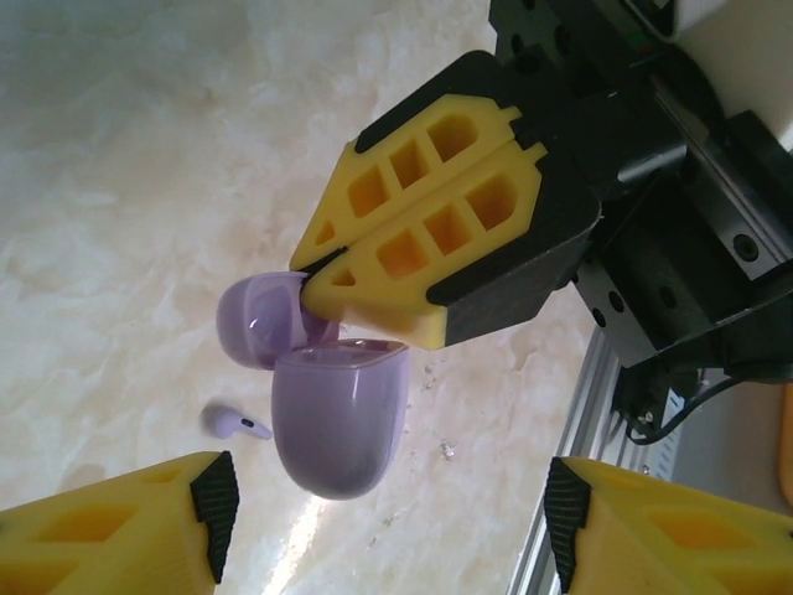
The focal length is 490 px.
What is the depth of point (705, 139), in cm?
10.0
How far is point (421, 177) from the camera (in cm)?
11.2
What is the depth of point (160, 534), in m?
0.066
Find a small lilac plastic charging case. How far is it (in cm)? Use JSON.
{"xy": [340, 391], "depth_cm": 9.0}
